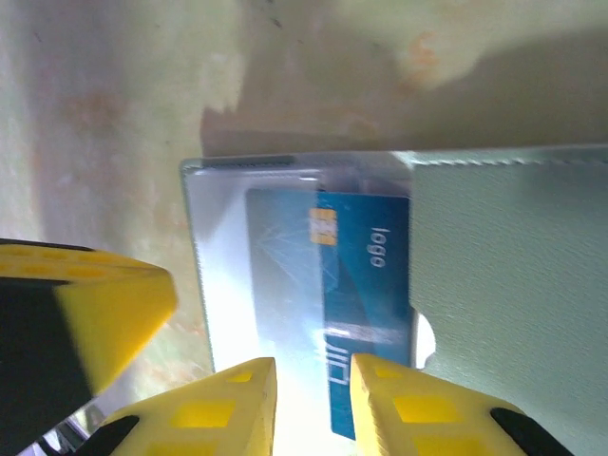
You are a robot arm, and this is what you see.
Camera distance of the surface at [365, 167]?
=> Around 10.5cm.
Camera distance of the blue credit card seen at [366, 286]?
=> Around 10.8cm.
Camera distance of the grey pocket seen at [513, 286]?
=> Around 8.6cm.
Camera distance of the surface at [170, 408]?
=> Around 6.7cm.
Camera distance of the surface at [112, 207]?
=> Around 21.8cm.
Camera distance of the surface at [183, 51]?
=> Around 14.6cm.
